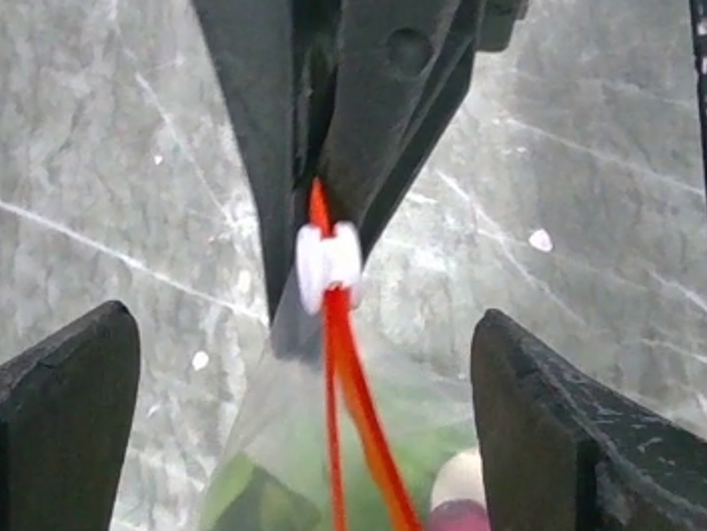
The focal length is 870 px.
- which is deeper the point at (73, 15) or the point at (385, 31)
Answer in a sentence.
- In this photo, of the point at (73, 15) and the point at (385, 31), the more distant one is the point at (73, 15).
- Need the farther of the point at (599, 301) and the point at (127, 335) from the camera. Answer in a sentence.
- Of the point at (599, 301) and the point at (127, 335), the more remote from the camera is the point at (599, 301).
- At what distance from the camera does the point at (673, 415) appear? Answer in a sentence.
- The camera is separated from the point at (673, 415) by 36.5 cm.
- Length of the straight line joining the point at (127, 335) and the point at (673, 415)? Answer in a sentence.
- The point at (127, 335) and the point at (673, 415) sit about 28.7 cm from each other.
- If I'm looking through this camera, how far away is the point at (657, 319)? Answer in a sentence.
- The point at (657, 319) appears at a camera distance of 37.3 cm.
- So how far away from us is the point at (241, 197) in this picture? Answer in a sentence.
- The camera is separated from the point at (241, 197) by 40.1 cm.
